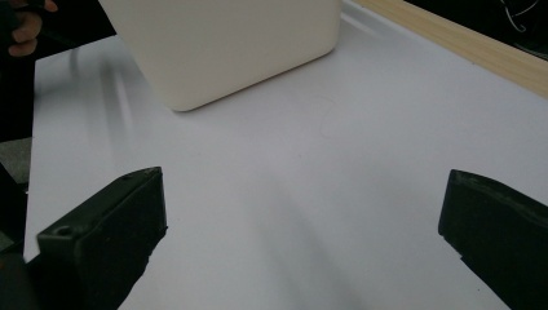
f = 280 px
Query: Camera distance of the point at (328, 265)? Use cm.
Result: 20.5 centimetres or so.
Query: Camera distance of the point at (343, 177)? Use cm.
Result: 25.2 centimetres or so.
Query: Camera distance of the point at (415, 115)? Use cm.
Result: 29.2 centimetres or so.
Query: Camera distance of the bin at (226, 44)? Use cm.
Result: 28.9 centimetres or so.
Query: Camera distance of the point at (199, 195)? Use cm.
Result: 26.0 centimetres or so.
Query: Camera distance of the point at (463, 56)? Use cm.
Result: 38.2 centimetres or so.
